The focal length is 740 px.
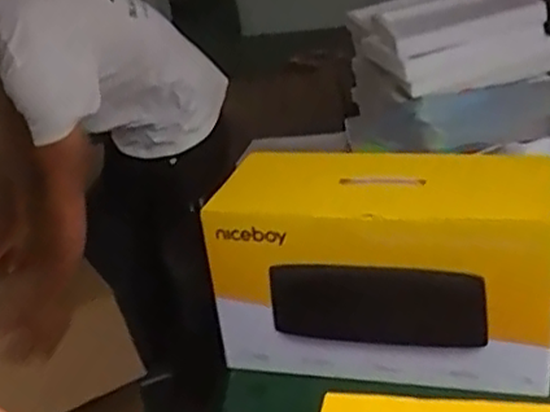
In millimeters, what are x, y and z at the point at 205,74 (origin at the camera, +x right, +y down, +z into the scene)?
(-178, -340, 1936)

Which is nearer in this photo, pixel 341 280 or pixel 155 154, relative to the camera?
pixel 341 280

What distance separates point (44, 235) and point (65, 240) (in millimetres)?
148

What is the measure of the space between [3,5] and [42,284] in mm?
796

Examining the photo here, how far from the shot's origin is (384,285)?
2.902ft

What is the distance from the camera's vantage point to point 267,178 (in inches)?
43.01

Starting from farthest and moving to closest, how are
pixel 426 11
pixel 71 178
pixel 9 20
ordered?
1. pixel 426 11
2. pixel 71 178
3. pixel 9 20

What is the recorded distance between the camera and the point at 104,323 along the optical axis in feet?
6.701

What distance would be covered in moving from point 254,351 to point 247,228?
0.632ft

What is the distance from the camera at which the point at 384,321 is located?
91.1 centimetres

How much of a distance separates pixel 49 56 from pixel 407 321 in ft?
3.683

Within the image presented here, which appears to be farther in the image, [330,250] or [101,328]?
[101,328]

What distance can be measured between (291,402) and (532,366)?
12.17 inches

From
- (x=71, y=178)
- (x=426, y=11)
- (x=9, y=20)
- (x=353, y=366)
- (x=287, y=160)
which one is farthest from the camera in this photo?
(x=426, y=11)

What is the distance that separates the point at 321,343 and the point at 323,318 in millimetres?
40

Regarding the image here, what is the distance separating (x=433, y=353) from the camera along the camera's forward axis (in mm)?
911

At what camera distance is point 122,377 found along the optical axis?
202.2 cm

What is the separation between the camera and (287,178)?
107.8 cm

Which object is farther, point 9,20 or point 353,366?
point 9,20

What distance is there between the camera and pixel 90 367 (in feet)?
6.750

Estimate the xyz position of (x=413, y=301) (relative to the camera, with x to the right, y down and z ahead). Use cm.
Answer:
(16.6, 11.5, 88.3)

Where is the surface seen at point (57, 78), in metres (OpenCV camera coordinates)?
(-0.474, -0.280, 1.662)

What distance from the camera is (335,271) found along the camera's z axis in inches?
35.65
